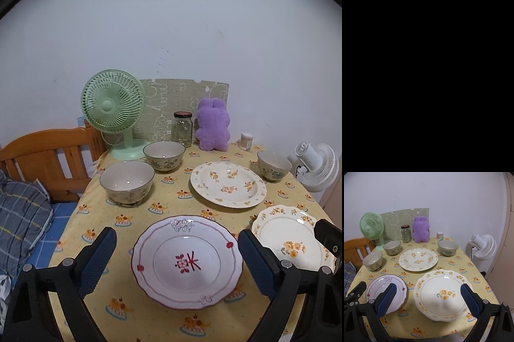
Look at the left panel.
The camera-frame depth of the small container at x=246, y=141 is 63.7 centimeters.
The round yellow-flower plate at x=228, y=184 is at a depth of 43.2 centimeters.
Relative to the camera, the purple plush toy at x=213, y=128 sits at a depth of 59.9 centimeters.
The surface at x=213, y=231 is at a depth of 27.2 centimeters.
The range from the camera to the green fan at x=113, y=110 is 43.7 centimeters.
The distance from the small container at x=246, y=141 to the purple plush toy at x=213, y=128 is 17.1 centimeters.
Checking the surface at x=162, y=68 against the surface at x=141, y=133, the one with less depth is the surface at x=162, y=68.
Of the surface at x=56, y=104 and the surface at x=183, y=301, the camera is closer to the surface at x=183, y=301.
